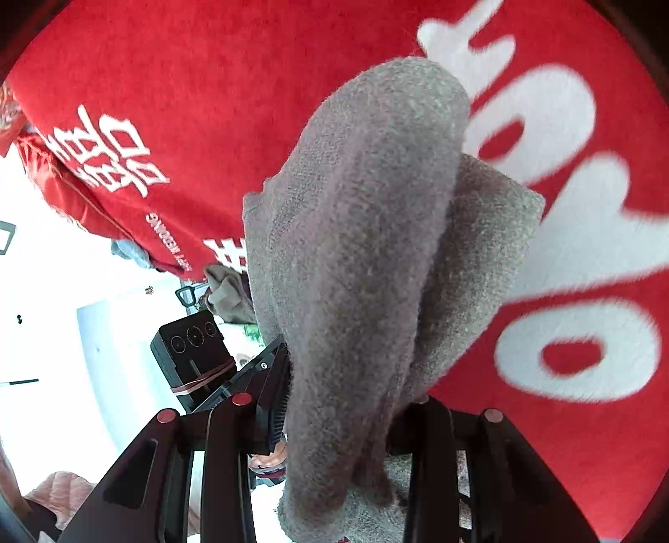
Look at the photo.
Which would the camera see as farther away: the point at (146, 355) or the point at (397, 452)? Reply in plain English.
That's the point at (146, 355).

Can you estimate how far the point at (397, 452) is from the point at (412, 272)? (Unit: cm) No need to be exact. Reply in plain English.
My estimate is 6cm.

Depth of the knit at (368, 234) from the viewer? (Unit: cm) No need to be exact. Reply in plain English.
7cm or so.

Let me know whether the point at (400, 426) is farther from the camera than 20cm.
no

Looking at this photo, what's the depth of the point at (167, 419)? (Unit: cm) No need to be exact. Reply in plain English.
Maybe 7cm.

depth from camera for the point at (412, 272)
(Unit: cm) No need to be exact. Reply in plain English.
I'd say 7cm.

